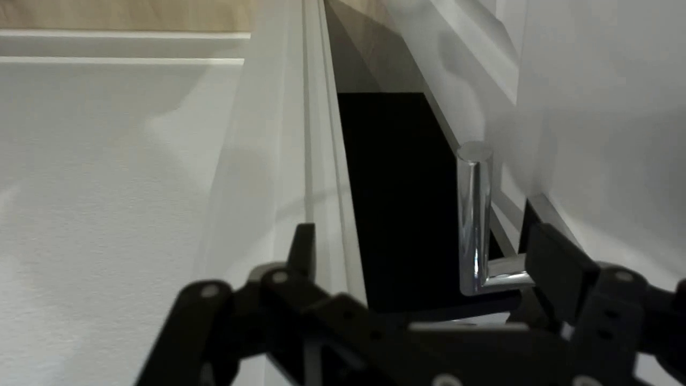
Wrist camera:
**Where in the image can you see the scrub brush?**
Not visible.

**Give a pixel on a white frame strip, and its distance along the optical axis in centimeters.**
(281, 134), 47.2 centimetres

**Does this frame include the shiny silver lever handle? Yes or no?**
Yes.

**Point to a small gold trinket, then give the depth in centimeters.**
No small gold trinket visible.

